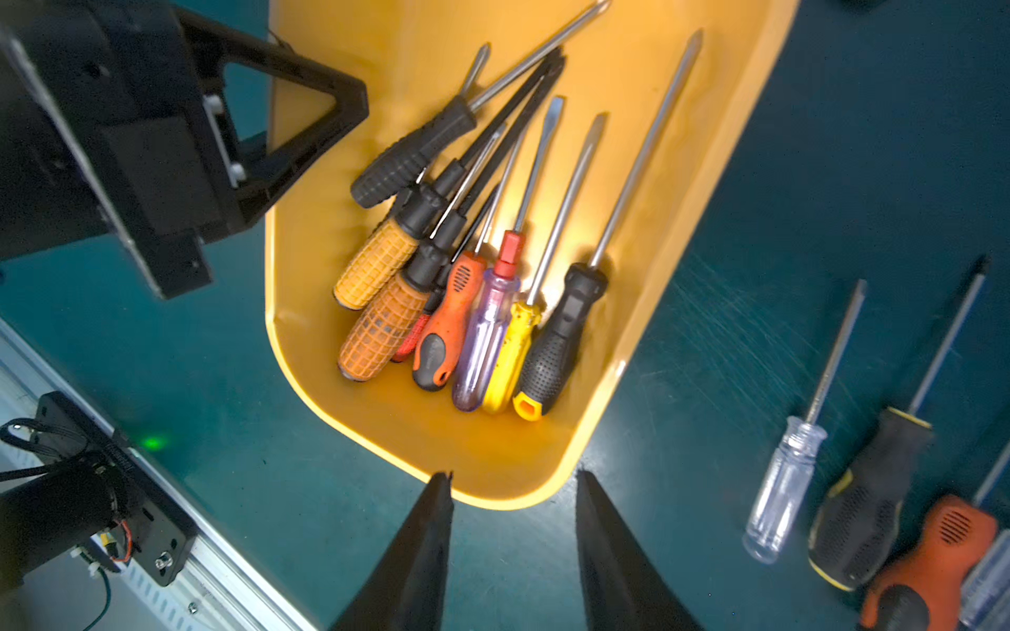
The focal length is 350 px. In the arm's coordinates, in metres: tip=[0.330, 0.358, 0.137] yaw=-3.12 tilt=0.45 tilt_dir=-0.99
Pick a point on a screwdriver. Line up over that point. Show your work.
Screwdriver: pixel (548, 364)
Going straight down, the gripper lands at: (548, 394)
Error right in the picture ≈ 0.000 m
Error up in the picture ≈ 0.015 m
Picture right, in the arm's axes = (cos(yaw), sin(yaw)) = (cos(-3.12), sin(-3.12)) = (-1.000, -0.022)
Picture up, in the arm's axes = (-sin(yaw), cos(yaw)) = (0.022, -1.000)
Move = error right × picture right + error up × picture up = 0.000 × (-1.000, -0.022) + 0.015 × (0.022, -1.000) = (0.000, -0.015) m
Target = tip + move = (0.330, 0.358) + (0.000, -0.015) = (0.330, 0.343) m
Distance to move = √(0.000² + (-0.015)²) = 0.015 m
Lined up to begin with (within 0.02 m)? 0.015 < 0.02, so yes
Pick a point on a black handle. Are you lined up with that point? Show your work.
Black handle: pixel (394, 169)
Going straight down, the gripper lands at: (548, 394)
Error right in the picture ≈ -0.078 m
Error up in the picture ≈ 0.107 m
Picture right, in the arm's axes = (cos(yaw), sin(yaw)) = (cos(-3.12), sin(-3.12)) = (-1.000, -0.022)
Picture up, in the arm's axes = (-sin(yaw), cos(yaw)) = (0.022, -1.000)
Move = error right × picture right + error up × picture up = -0.078 × (-1.000, -0.022) + 0.107 × (0.022, -1.000) = (0.080, -0.105) m
Target = tip + move = (0.330, 0.358) + (0.080, -0.105) = (0.410, 0.253) m
Distance to move = √(0.080² + (-0.105)²) = 0.132 m
Lined up (within 0.02 m)? 0.132 ≥ 0.02, so no
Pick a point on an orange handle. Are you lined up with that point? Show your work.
Orange handle: pixel (440, 347)
Going straight down, the gripper lands at: (548, 394)
Error right in the picture ≈ -0.061 m
Error up in the picture ≈ 0.020 m
Picture right, in the arm's axes = (cos(yaw), sin(yaw)) = (cos(-3.12), sin(-3.12)) = (-1.000, -0.022)
Picture up, in the arm's axes = (-sin(yaw), cos(yaw)) = (0.022, -1.000)
Move = error right × picture right + error up × picture up = -0.061 × (-1.000, -0.022) + 0.020 × (0.022, -1.000) = (0.061, -0.019) m
Target = tip + move = (0.330, 0.358) + (0.061, -0.019) = (0.391, 0.339) m
Distance to move = √(0.061² + (-0.019)²) = 0.064 m
Lined up (within 0.02 m)? 0.064 ≥ 0.02, so no
